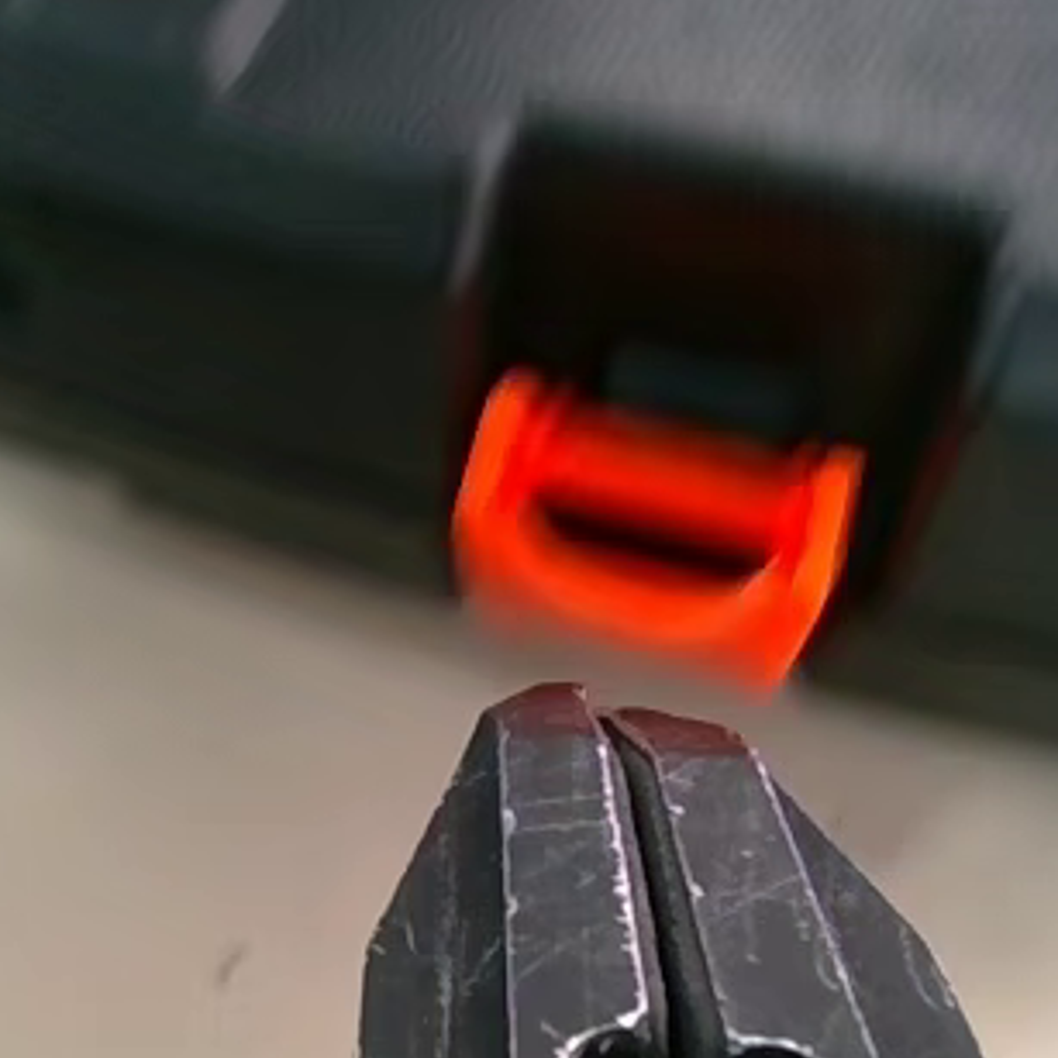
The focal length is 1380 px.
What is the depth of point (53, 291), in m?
0.115
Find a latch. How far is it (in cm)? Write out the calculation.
Position in the image: (659, 535)
Opposite edges: (458, 485), (840, 576)
Size in pixels = √((840 − 458)² + (576 − 485)²) = 393 px
Real size ≈ 3.1 cm
Distance from the camera = focal length × real size ÷ size in pixels = 1380 × 3.1 ÷ 393 = 10.9 cm
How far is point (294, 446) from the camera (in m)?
0.120
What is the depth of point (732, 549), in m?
0.108
